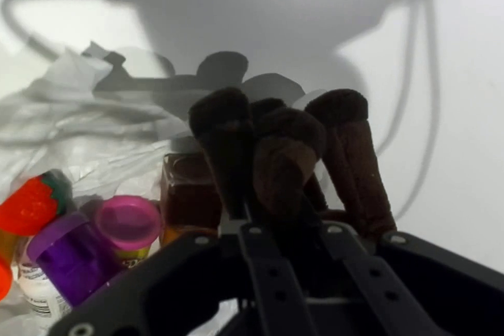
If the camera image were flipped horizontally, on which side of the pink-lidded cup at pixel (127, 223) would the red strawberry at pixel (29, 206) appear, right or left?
right
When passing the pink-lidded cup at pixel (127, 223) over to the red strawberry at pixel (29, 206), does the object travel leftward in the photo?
yes
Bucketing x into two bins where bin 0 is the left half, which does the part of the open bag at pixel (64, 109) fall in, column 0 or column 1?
column 0
